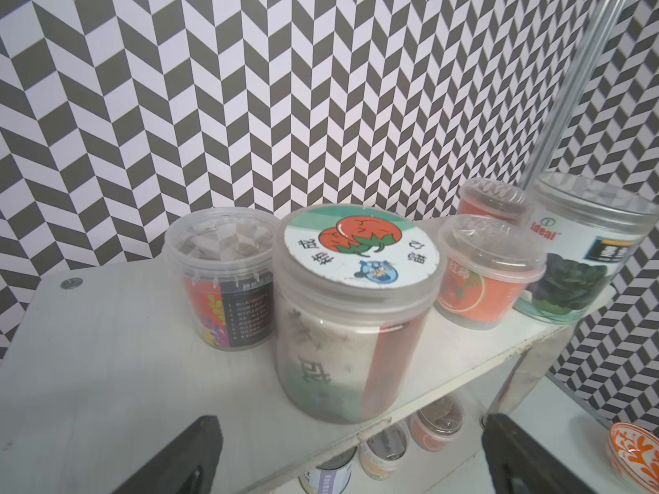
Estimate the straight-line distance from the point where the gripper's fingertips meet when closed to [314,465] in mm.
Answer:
70

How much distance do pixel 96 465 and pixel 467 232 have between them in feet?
0.863

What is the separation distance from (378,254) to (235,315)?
0.093 metres

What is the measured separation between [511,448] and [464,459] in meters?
0.442

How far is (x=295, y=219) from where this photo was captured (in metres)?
0.150

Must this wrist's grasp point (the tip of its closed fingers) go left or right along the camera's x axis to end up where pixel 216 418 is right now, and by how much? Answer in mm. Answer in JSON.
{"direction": "left", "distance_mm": 40}

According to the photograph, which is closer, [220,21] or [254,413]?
[254,413]

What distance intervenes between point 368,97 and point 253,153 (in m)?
0.181

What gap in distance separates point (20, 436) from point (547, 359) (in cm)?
48.6

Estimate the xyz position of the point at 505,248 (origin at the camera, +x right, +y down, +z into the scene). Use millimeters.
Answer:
(137, 1, 210)

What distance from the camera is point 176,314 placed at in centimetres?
20.5

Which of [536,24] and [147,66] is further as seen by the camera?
[536,24]

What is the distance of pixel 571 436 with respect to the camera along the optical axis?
50.6 cm

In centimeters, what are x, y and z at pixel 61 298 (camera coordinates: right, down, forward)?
(-20.0, 3.7, 21.2)

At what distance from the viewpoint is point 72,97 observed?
0.265 meters

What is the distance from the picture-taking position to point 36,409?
0.144 meters

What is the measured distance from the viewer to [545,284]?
233 mm

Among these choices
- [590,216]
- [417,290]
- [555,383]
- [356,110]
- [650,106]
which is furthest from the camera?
[555,383]

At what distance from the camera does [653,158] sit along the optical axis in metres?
0.485

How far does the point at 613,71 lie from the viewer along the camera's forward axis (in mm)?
511

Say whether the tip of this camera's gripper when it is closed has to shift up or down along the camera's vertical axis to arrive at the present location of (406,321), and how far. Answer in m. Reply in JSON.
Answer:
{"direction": "up", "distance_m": 0.025}

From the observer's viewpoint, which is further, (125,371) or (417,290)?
(125,371)

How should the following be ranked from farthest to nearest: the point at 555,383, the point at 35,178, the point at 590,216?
the point at 555,383 > the point at 35,178 > the point at 590,216

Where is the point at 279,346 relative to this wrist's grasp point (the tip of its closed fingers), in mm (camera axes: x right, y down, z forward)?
(-30, -5, 57)

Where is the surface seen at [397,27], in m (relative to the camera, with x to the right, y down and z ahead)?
(0.091, -0.269, 0.378)

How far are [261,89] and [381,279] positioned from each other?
0.995 feet

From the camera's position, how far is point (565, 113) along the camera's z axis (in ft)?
1.894
